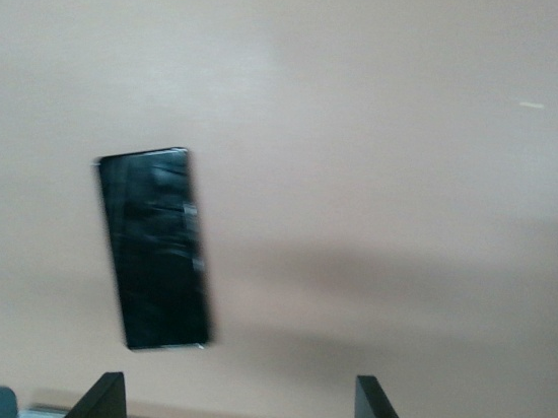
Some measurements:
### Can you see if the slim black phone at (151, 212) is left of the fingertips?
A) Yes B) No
A)

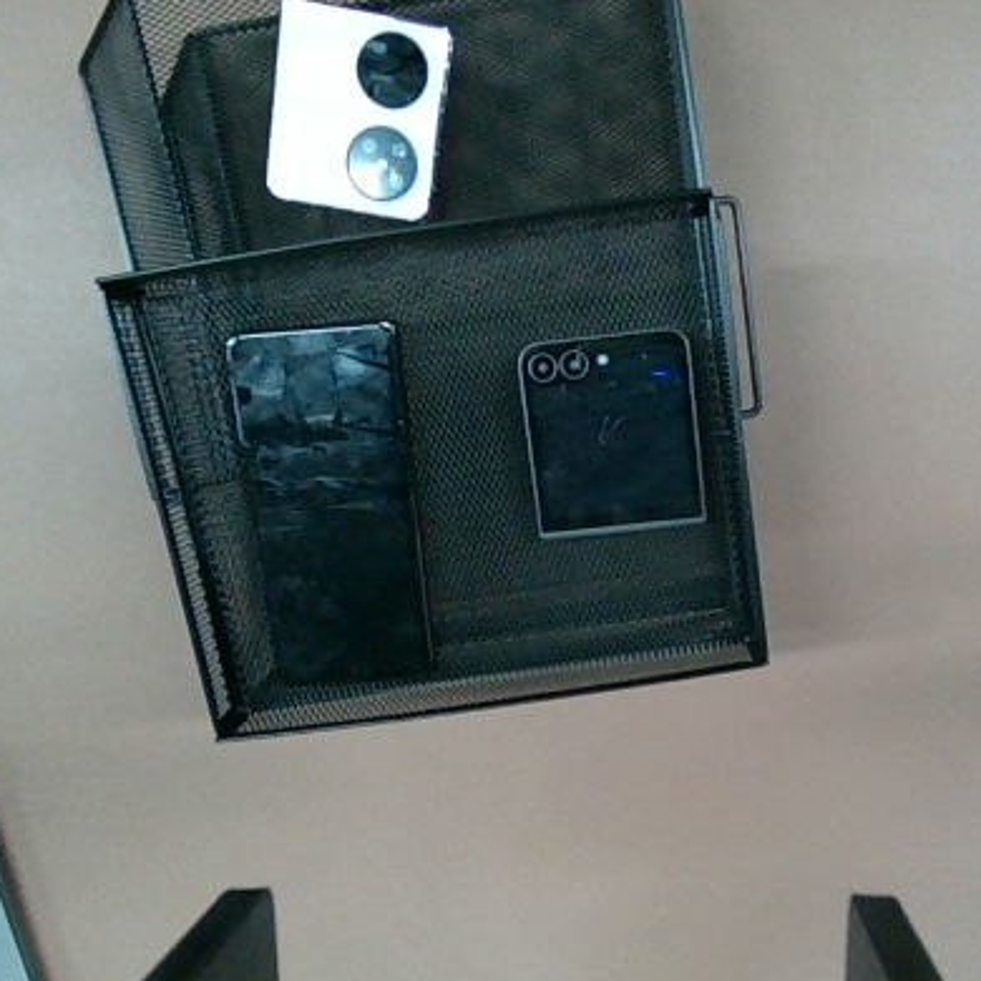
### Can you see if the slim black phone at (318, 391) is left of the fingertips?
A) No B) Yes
B)

